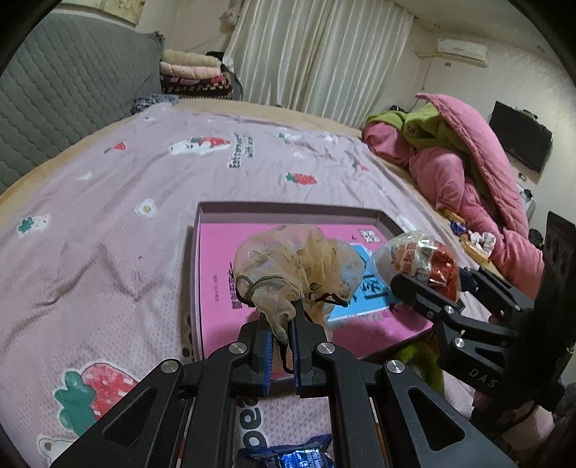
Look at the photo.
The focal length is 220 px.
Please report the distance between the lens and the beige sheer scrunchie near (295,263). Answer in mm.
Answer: About 108 millimetres from the camera.
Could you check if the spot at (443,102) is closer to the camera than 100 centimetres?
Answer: yes
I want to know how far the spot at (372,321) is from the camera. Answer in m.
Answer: Roughly 0.209 metres from the viewpoint.
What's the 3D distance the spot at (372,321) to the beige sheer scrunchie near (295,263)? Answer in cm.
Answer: That's roughly 15.0 centimetres.
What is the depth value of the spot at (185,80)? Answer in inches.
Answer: 48.6 inches, roughly.
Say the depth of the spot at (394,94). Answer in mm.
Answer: Estimated at 2325 millimetres.
